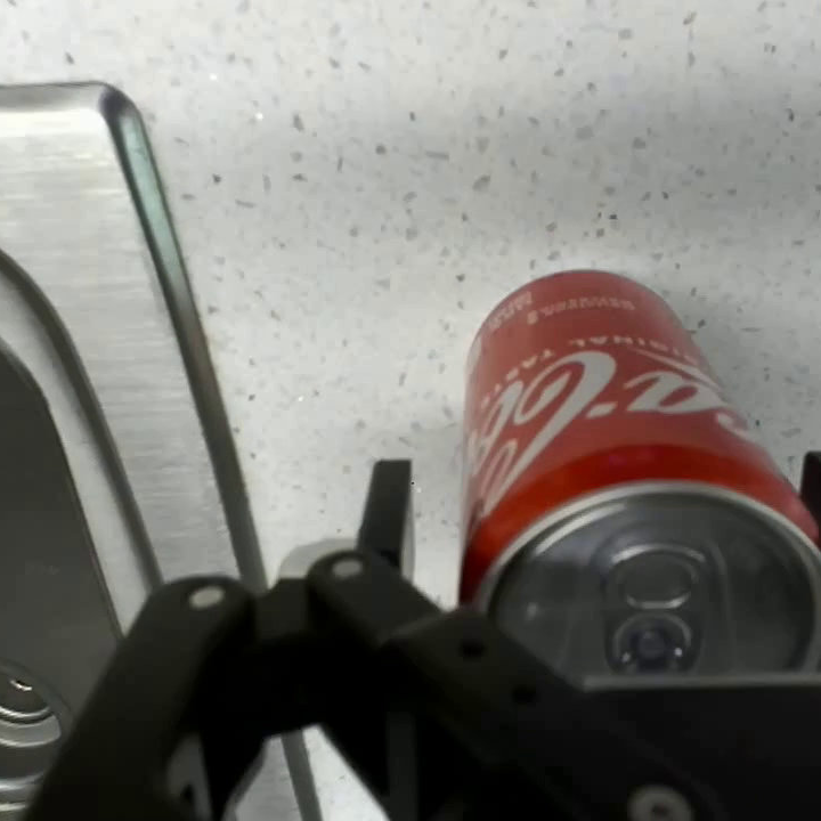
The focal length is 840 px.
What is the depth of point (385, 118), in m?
0.200
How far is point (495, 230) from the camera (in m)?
0.213
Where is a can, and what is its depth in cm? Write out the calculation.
Pixel: (644, 566)
Opposite edges: (466, 485), (775, 466)
Size in pixels = √((775 - 466)² + (485 - 466)²) = 310 px
Real size ≈ 5.1 cm
Distance = focal length × real size / size in pixels = 840 × 5.1 / 310 = 13.8 cm
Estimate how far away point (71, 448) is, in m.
0.237
